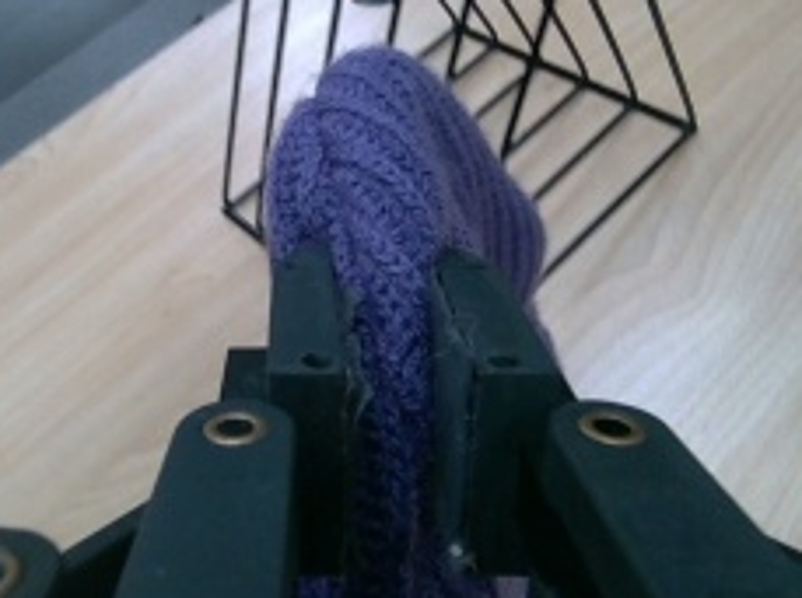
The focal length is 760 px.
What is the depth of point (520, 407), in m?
0.077
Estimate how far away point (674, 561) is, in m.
0.053
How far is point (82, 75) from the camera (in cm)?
156.1
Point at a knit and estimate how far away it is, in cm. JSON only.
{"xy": [390, 187], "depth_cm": 11.2}
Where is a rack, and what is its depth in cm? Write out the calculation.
Location: (583, 40)
Endpoints: (239, 36), (682, 75)
Size in the image = sqrt((682 - 239)^2 + (75 - 36)^2) = 445 px
True size ≈ 27.6 cm
Distance = focal length * true size / size in the image = 760 * 27.6 / 445 = 47.1 cm
